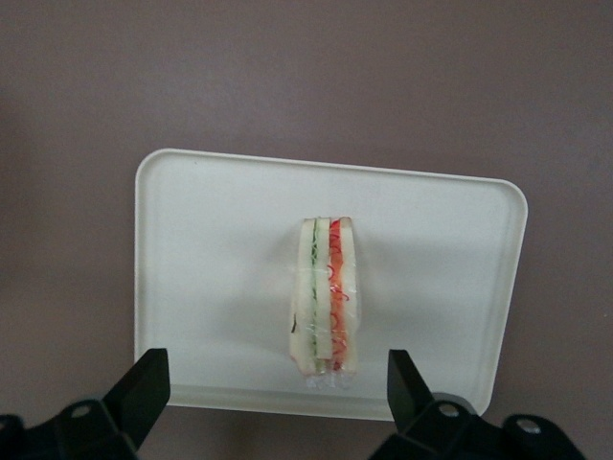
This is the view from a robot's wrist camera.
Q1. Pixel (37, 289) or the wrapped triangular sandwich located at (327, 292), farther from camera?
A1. pixel (37, 289)

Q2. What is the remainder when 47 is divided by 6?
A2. The remainder when 47 is divided by 6 is 5.

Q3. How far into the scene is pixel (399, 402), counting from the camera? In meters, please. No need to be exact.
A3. 0.13

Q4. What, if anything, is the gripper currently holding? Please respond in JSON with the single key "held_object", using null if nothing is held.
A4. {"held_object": null}

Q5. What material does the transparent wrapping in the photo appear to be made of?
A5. Clear plastic film

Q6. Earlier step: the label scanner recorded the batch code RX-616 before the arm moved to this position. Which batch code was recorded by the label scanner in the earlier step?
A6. The label scanner recorded the batch code RX-616.

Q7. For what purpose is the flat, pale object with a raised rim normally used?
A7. Carrying or serving items

